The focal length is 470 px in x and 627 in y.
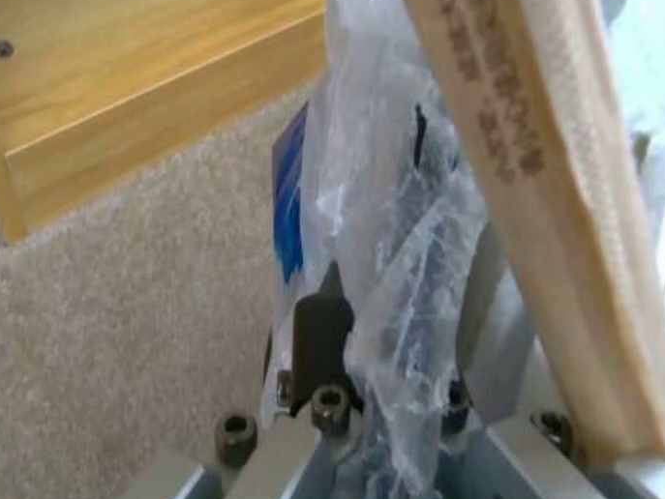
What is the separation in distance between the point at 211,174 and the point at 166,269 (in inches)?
3.90

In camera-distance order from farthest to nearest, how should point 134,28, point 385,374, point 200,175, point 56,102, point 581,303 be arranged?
point 200,175 → point 134,28 → point 56,102 → point 385,374 → point 581,303

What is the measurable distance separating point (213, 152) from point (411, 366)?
1.486 ft

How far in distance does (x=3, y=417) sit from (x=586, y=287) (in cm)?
41.5

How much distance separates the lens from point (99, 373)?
0.385m

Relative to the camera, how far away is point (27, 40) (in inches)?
14.81

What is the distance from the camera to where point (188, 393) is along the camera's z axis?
40.7 centimetres

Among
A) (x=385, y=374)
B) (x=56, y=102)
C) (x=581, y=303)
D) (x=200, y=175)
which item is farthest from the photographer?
(x=200, y=175)

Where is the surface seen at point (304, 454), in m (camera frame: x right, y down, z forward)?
(-0.005, 0.027, 0.081)

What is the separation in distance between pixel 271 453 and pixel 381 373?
0.088ft

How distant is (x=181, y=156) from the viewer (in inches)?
19.58

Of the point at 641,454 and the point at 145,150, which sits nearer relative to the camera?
the point at 641,454

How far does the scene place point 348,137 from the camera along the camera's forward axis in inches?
4.84

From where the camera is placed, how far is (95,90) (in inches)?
15.00

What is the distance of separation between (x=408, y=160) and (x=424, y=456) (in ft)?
0.162

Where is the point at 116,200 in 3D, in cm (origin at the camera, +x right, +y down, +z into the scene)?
(-21.0, -3.6, 45.1)

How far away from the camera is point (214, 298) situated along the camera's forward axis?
45.0 cm

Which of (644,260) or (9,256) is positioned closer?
(644,260)

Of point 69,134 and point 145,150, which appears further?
point 145,150

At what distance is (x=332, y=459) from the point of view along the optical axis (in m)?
0.091

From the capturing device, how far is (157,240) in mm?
451

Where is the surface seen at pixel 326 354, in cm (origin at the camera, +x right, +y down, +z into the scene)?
(-0.1, 1.8, 10.7)

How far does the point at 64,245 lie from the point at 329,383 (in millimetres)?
396
